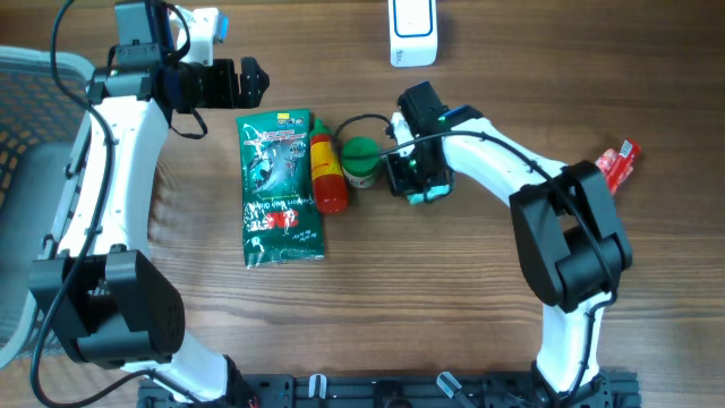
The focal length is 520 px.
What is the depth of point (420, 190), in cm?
85.4
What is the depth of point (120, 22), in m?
0.58
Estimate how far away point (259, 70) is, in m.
0.73
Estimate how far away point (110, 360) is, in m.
0.48
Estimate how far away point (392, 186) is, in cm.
83.4
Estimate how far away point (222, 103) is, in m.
0.71
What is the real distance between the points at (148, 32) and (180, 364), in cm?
36.9
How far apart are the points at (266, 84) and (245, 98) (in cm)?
6.7
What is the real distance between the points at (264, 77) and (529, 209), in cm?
44.7
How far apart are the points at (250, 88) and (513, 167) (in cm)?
37.1
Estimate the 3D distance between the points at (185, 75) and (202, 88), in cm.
3.1
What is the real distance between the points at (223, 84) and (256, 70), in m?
0.05
